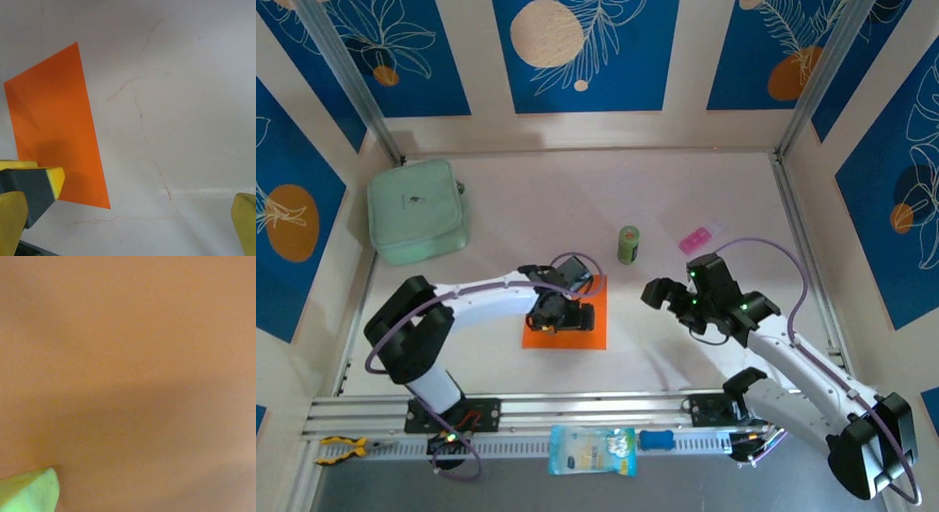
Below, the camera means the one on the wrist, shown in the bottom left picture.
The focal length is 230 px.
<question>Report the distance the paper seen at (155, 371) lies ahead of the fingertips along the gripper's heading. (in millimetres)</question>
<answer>19 mm or so.</answer>
